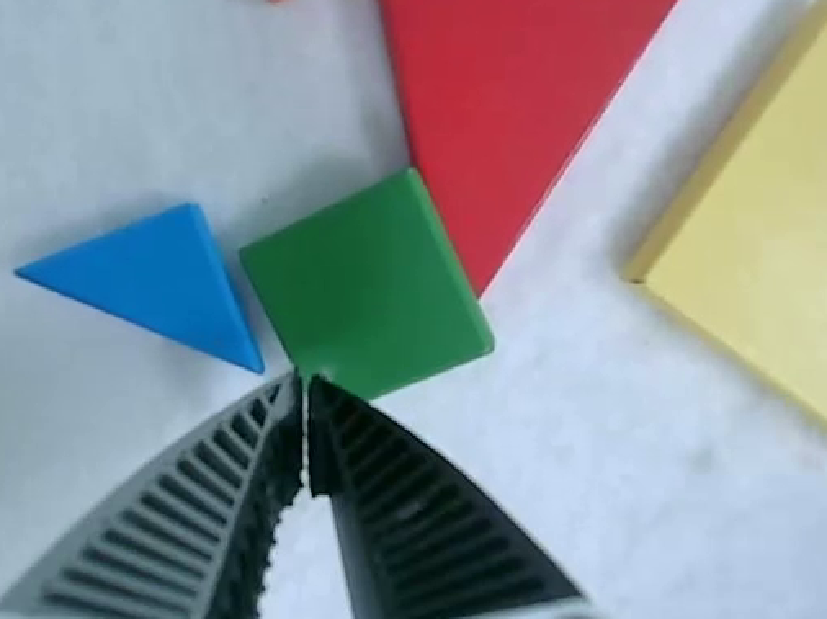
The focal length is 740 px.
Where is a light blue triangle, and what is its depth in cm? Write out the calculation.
Position in the image: (149, 283)
Edge pixels: (137, 324), (186, 203)
Size in the image = sqrt((186 - 137)^2 + (324 - 203)^2) = 131 px
Real size: about 2.3 cm
Depth = focal length * real size / size in the image = 740 * 2.3 / 131 = 13.0 cm
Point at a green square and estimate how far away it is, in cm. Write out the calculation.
Position in the image: (370, 283)
Edge pixels: (279, 341), (456, 257)
Size in the image = sqrt((456 - 279)^2 + (341 - 257)^2) = 196 px
Real size: about 3.3 cm
Depth = focal length * real size / size in the image = 740 * 3.3 / 196 = 12.5 cm
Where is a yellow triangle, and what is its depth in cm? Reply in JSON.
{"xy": [778, 258], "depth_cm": 13.3}
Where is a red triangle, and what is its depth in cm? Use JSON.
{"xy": [525, 54], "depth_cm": 12.8}
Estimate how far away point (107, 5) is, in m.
0.128
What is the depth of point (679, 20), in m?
0.134
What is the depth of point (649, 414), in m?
0.144
